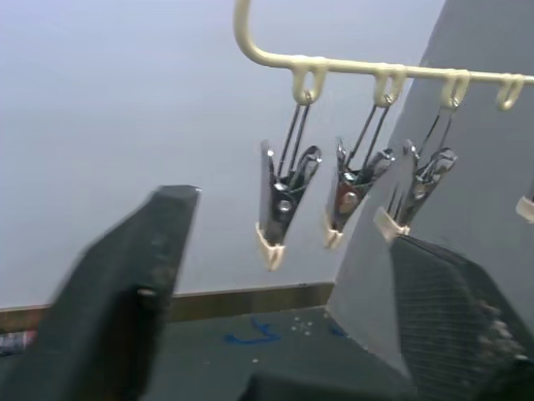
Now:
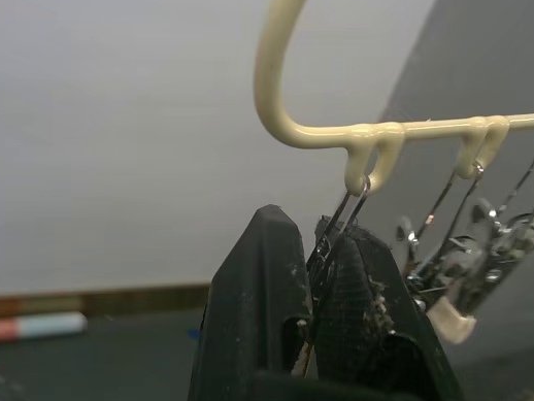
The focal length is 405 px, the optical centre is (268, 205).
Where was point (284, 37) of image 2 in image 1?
moved
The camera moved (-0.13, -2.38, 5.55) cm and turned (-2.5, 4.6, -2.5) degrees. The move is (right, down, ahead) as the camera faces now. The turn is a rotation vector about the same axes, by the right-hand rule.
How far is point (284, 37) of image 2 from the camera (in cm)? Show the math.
Same point in image 1: it moved, so can't triangulate
Estimated depth ≈ 8.7 cm
